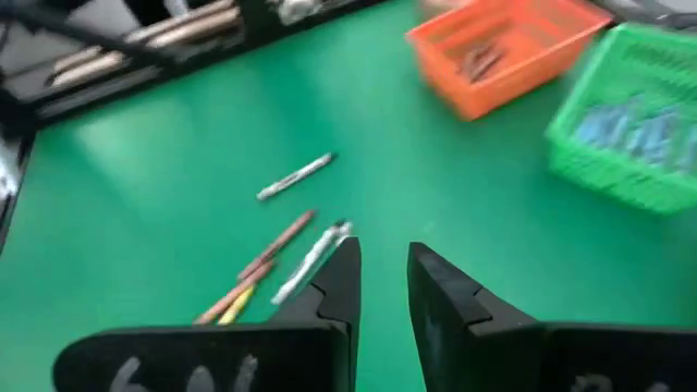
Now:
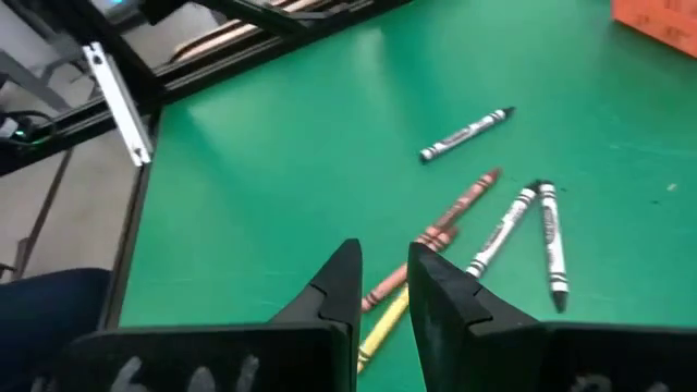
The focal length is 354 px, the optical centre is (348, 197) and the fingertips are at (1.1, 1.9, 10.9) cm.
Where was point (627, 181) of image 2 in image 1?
[402, 223]
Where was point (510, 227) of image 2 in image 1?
[312, 260]
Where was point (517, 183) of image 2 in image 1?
[328, 221]
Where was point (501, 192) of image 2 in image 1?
[315, 229]
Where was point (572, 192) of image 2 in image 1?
[364, 231]
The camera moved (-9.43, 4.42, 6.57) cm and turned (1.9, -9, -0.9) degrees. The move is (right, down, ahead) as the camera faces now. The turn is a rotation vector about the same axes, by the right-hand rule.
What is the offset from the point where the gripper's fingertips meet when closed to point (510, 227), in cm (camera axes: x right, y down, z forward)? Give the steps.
In image 1: (312, 260)
Lens distortion: small
Without the rotation = (312, 260) rotated by (-1.9, 9, 0.9) degrees = (367, 272)
Disparity in x = 367 − 510 = -143 px
Pixels from centre = 367 − 348 = 19 px
Depth = (focal length × move right − pixels from centre × move ahead) / disparity = (354 × (-9.43) − 19 × 6.57) / (-143) = (-3338.22 − 124.83) / (-143) = -3463.05 / (-143) = 24.2 cm
Right of the camera = (x − centre x) × depth / focal length = (510 − 348) × 24.2 / 354 = 11.1 cm
Down from the camera = (y − centre y) × depth / focal length = (227 − 197) × 24.2 / 354 = 2.1 cm
Offset = (right, down, depth) − fingertips = (11.1, 2.1, 24.2) − (1.1, 1.9, 10.9) = (10.0, 0.2, 13.3) cm
If I closed now, would that point be between the fingertips? no
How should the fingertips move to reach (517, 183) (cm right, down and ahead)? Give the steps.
In image 1: (328, 221)
Lens distortion: small
Without the rotation = (328, 221) rotated by (-1.9, 9, 0.9) degrees = (383, 233)
Disparity in x = 383 − 517 = -134 px
Pixels from centre = 383 − 348 = 35 px
Depth = (focal length × move right − pixels from centre × move ahead) / disparity = (354 × (-9.43) − 35 × 6.57) / (-134) = (-3338.22 − 229.95) / (-134) = -3568.17 / (-134) = 26.6 cm
Right of the camera = (x − centre x) × depth / focal length = (517 − 348) × 26.6 / 354 = 12.7 cm
Down from the camera = (y − centre y) × depth / focal length = (183 − 197) × 26.6 / 354 = -1.1 cm
Offset = (right, down, depth) − fingertips = (12.7, -1.1, 26.6) − (1.1, 1.9, 10.9) = (11.6, -3.0, 15.7) cm
If I closed now, would that point be between the fingertips? no
